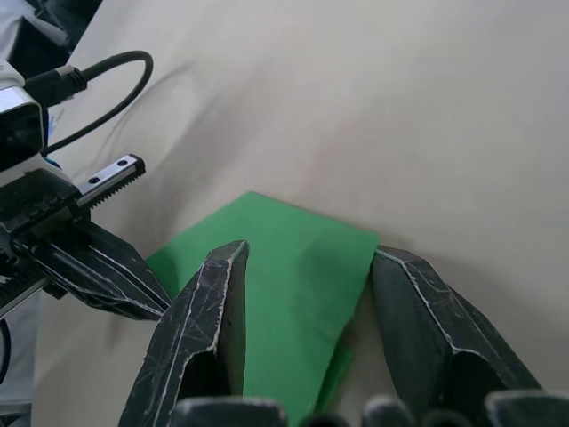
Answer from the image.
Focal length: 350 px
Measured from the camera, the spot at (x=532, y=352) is 3 in away.
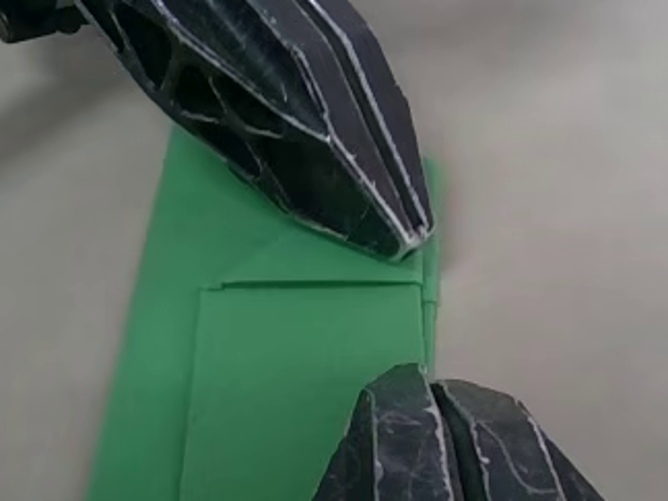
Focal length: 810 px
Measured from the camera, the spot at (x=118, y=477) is 4 in away.
